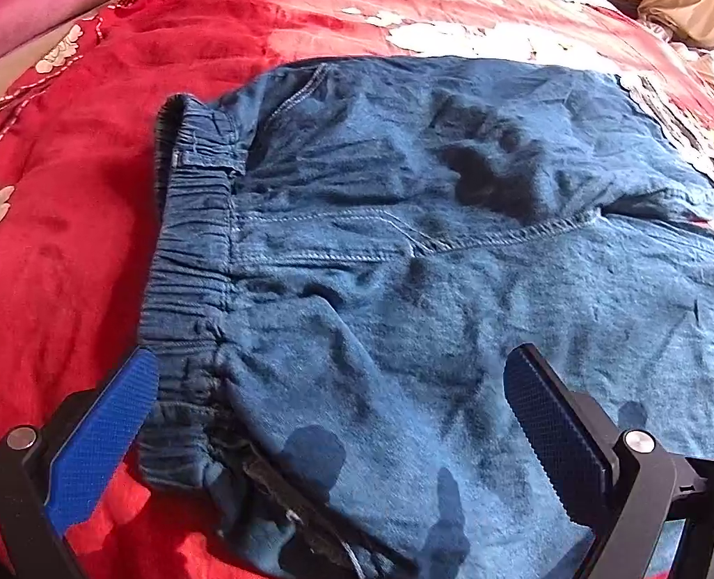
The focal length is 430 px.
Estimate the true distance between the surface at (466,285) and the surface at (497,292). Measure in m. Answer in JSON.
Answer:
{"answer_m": 0.016}
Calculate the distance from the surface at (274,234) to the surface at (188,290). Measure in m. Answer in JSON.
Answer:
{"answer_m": 0.047}
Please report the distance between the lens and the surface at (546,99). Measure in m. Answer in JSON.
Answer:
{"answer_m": 0.292}
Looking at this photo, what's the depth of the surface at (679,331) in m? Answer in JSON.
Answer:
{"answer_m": 0.200}
